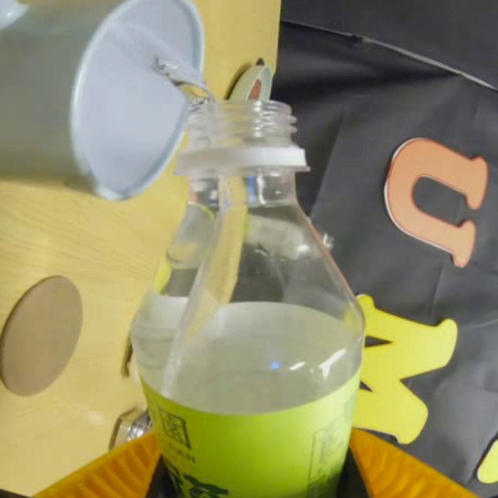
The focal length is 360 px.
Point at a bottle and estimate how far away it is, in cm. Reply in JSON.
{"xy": [249, 403], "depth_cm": 8.2}
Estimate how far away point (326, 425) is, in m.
0.090
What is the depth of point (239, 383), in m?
0.083
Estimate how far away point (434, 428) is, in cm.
80.1
